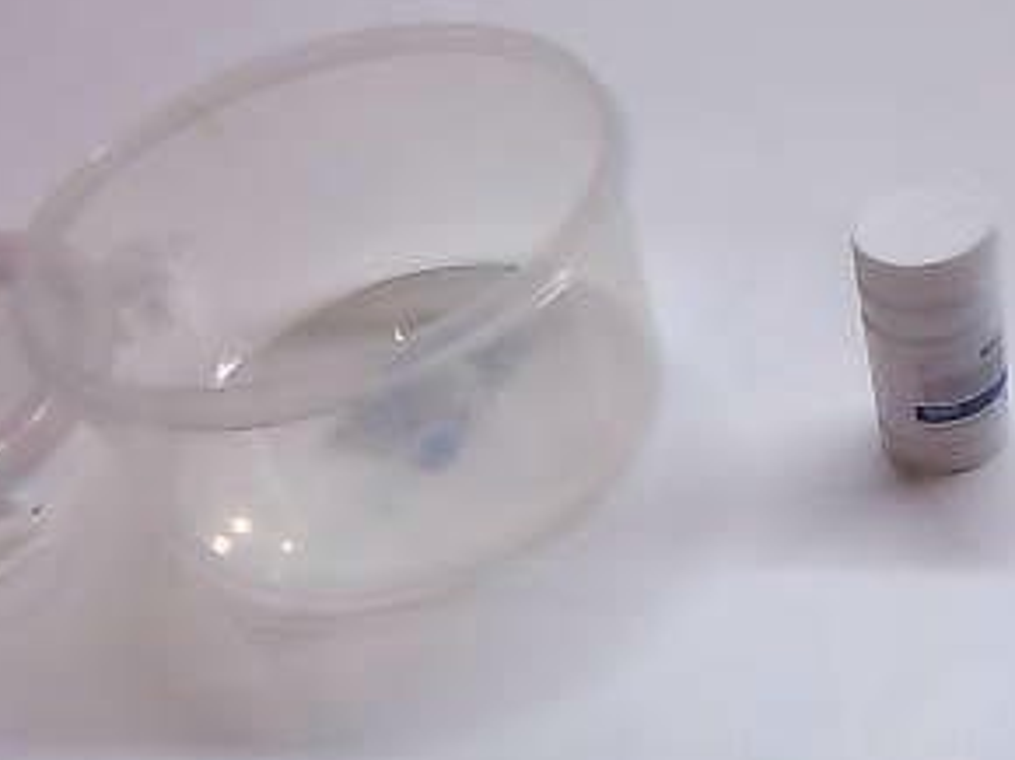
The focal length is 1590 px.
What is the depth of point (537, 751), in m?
0.35
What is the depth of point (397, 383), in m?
0.33
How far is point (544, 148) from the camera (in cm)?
43.8
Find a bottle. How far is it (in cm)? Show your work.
Position in the image: (929, 236)
Opposite edges: (920, 187), (941, 470)
Apparent size = √((941 - 920)² + (470 - 187)²) = 284 px
Physical size ≈ 6.8 cm
Depth = focal length · physical size / apparent size = 1590 · 6.8 / 284 = 38.1 cm
